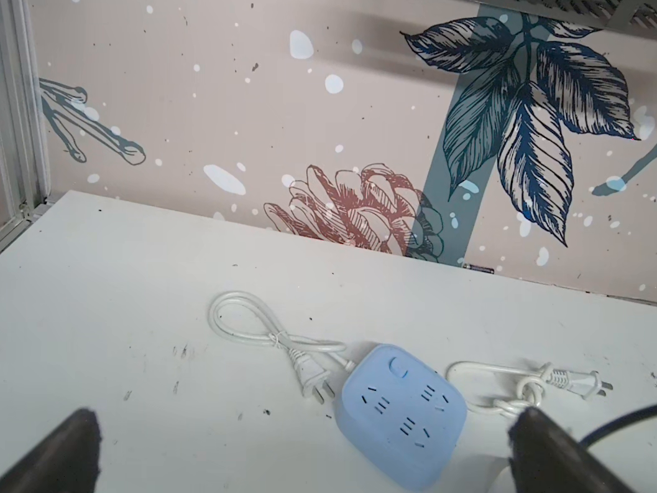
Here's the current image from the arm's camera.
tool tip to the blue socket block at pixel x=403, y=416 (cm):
30.6
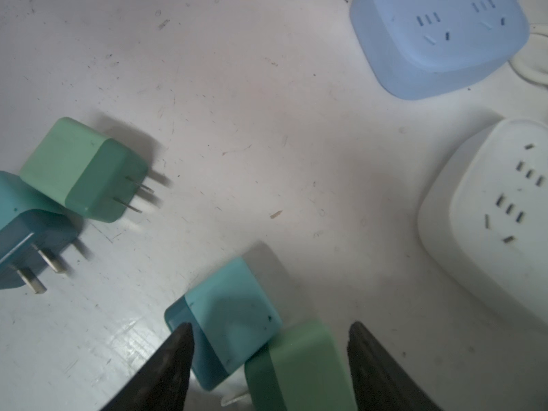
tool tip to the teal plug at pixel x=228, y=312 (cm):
2.7
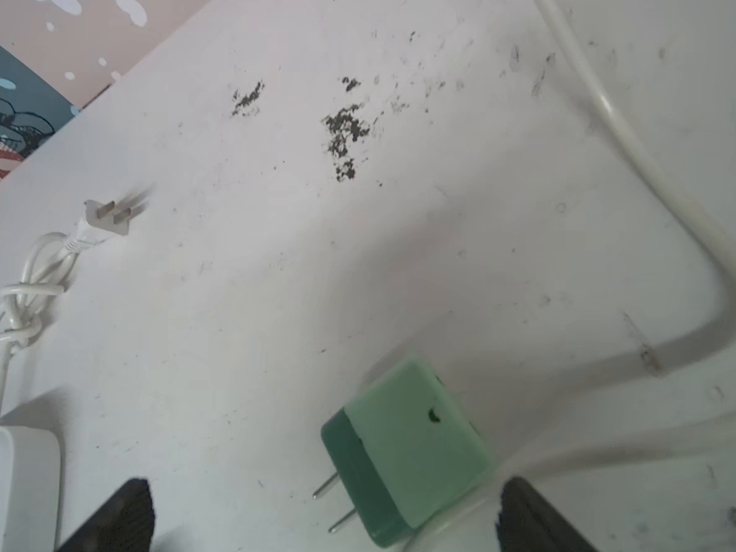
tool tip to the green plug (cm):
4.9
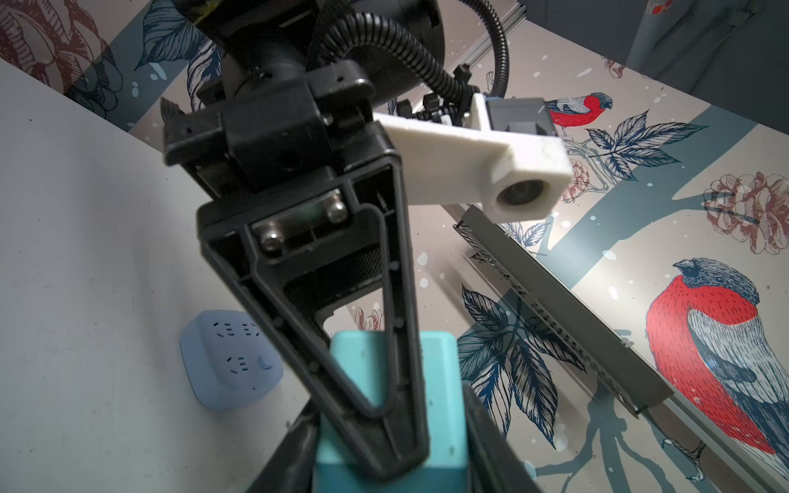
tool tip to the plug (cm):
2.6
